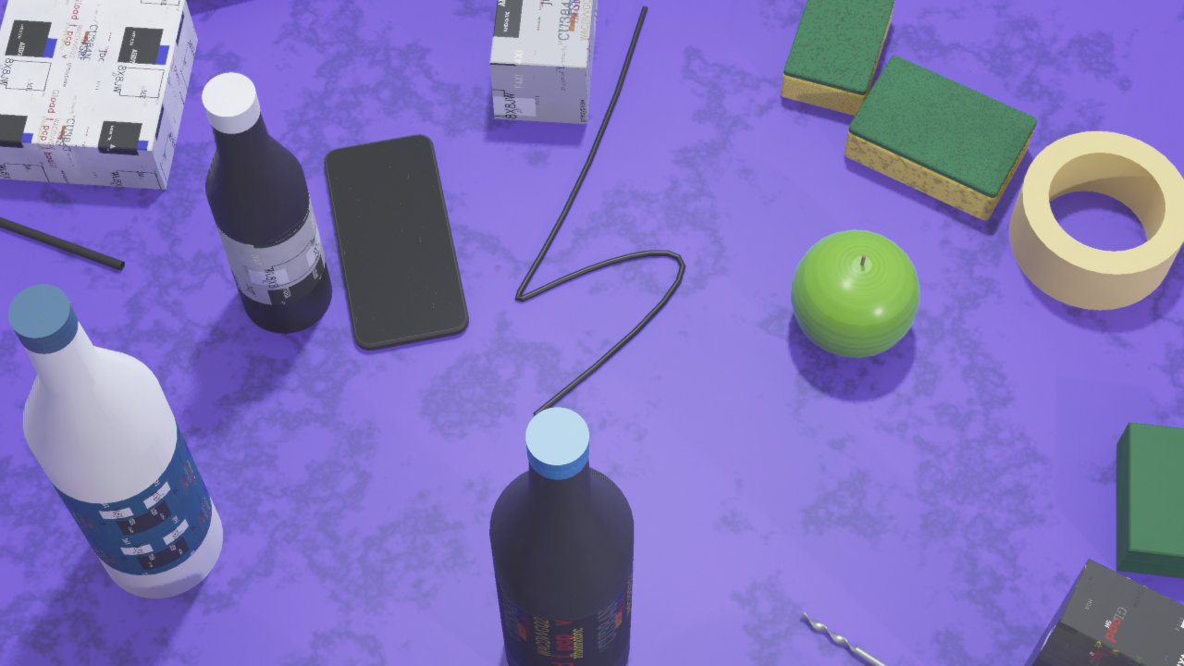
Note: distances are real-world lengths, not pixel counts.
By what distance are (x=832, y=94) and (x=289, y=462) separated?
0.45m

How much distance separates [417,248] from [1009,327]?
0.40 meters

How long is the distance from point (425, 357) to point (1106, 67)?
527mm

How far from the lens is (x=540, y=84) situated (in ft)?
4.34

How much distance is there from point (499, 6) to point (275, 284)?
25.4cm

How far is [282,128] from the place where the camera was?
136.2cm

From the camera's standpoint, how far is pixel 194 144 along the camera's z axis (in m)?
1.36

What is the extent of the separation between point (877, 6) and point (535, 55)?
250 millimetres

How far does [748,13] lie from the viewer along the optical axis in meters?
1.41

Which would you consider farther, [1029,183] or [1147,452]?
[1029,183]

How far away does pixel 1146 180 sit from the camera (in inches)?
50.91

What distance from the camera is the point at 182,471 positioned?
1.10 meters

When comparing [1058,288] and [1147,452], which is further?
[1058,288]

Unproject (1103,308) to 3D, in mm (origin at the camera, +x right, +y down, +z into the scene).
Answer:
(338, -16, 1290)

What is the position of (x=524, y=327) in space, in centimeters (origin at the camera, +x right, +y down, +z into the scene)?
(-4.4, -0.3, 128.7)

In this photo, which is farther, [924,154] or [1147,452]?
[924,154]

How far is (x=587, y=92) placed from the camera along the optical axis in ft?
4.40

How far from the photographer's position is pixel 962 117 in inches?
52.00

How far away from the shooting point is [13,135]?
1.30 metres

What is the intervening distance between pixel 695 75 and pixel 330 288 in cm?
30.3

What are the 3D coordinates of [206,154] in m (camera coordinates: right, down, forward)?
(-0.267, -0.124, 1.352)
